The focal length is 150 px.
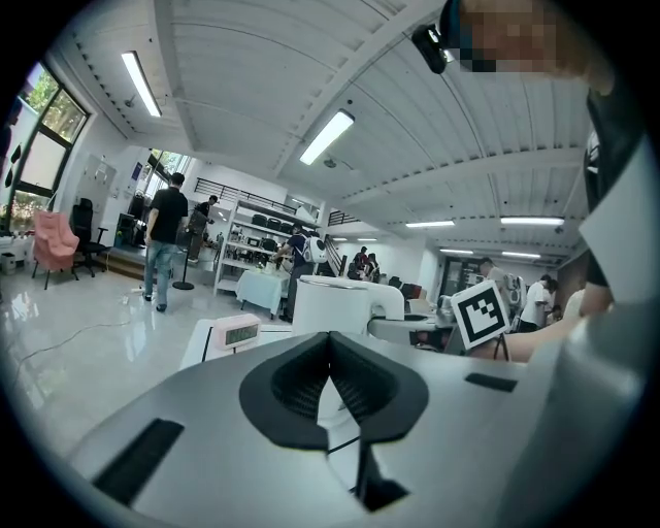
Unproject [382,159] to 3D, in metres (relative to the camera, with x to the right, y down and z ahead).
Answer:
(0.865, -1.589, 2.149)

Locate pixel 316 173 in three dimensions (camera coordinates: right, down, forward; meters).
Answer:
(-0.243, -1.812, 3.048)

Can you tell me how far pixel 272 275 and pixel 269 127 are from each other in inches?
90.09

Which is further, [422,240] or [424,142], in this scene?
[422,240]

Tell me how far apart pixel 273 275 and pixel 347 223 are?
4.059m

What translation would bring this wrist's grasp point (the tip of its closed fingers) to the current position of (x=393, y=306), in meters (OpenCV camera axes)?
(0.096, 0.022, 0.120)

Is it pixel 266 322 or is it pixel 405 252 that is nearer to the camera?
pixel 266 322

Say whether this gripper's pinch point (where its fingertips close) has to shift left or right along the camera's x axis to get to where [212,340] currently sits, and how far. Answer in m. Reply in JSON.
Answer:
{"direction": "left", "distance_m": 0.327}

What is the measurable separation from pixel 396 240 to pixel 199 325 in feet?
18.216

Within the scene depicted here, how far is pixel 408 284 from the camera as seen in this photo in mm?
4705

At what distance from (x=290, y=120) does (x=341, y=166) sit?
1.241 meters

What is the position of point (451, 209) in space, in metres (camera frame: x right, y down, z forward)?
(2.734, -1.093, 2.827)

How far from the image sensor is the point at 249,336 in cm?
39.5

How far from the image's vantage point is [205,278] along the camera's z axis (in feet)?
10.012

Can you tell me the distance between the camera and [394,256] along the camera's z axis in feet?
16.785

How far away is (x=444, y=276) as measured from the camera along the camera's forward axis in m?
4.681

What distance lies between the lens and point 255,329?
413 millimetres

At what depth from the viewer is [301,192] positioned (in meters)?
3.510

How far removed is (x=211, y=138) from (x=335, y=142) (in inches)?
92.96

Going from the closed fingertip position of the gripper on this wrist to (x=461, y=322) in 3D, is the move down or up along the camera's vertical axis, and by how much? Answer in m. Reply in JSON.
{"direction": "down", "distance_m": 0.024}

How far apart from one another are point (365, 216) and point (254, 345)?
450.3 cm

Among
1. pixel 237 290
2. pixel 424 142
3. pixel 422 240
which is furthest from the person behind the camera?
pixel 422 240

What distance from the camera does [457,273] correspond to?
4.381 metres

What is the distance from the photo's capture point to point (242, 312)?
6.990 feet

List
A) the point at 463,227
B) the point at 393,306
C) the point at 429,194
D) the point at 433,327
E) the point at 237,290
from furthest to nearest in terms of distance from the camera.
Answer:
the point at 463,227 → the point at 429,194 → the point at 237,290 → the point at 393,306 → the point at 433,327

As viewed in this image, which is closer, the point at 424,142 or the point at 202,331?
the point at 202,331

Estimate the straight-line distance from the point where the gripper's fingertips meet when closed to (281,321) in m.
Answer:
2.402
